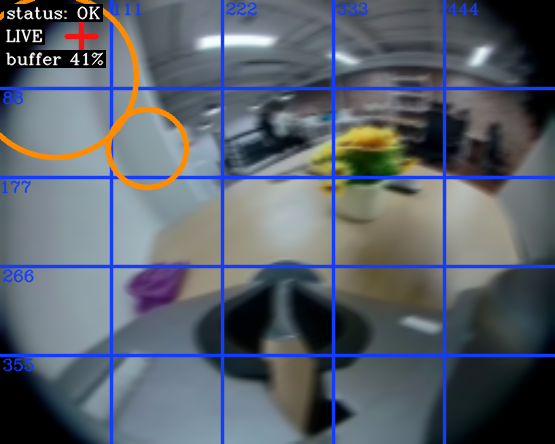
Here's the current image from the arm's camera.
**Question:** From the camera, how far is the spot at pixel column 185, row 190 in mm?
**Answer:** 721 millimetres

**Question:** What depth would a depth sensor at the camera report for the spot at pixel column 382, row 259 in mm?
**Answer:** 172 millimetres

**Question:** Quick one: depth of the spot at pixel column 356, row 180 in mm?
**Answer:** 211 millimetres

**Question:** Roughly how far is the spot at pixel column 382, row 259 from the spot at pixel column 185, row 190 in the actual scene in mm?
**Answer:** 972 millimetres

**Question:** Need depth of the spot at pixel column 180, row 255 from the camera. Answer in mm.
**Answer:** 304 millimetres

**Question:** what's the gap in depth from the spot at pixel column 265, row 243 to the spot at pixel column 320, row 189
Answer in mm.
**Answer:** 109 millimetres

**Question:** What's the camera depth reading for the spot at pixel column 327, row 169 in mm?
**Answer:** 188 millimetres

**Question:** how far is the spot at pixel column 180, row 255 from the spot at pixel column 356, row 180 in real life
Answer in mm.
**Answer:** 458 millimetres

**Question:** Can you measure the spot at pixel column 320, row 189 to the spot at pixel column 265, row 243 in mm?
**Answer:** 232 millimetres

